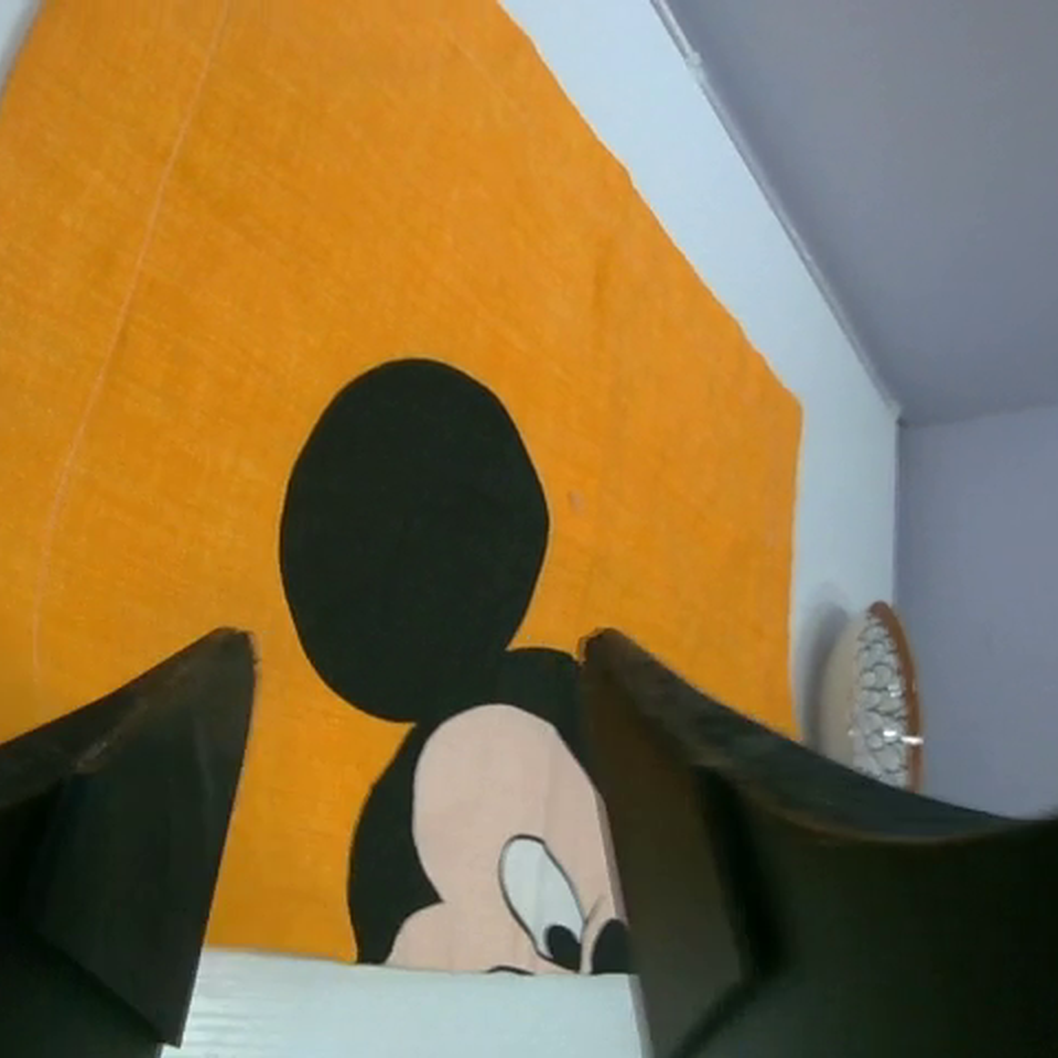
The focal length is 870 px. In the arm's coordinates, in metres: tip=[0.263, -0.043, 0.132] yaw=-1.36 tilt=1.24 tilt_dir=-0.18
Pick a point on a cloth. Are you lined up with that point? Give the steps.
Cloth: pixel (309, 342)
Spot straight below the gripper: (86, 658)
Gap right in the picture ≈ 0.071 m
Gap up in the picture ≈ 0.111 m
Picture right, in the arm's axes = (cos(yaw), sin(yaw)) = (cos(-1.36), sin(-1.36)) = (0.209, -0.978)
Picture up, in the arm's axes = (-sin(yaw), cos(yaw)) = (0.978, 0.209)
Move = gap right × picture right + gap up × picture up = 0.071 × (0.209, -0.978) + 0.111 × (0.978, 0.209) = (0.123, -0.046) m
New position = tip + move = (0.263, -0.043) + (0.123, -0.046) = (0.386, -0.089) m
Distance to move = √(0.123² + (-0.046)²) = 0.131 m
Lined up (within 0.02 m)? 0.131 ≥ 0.02, so no
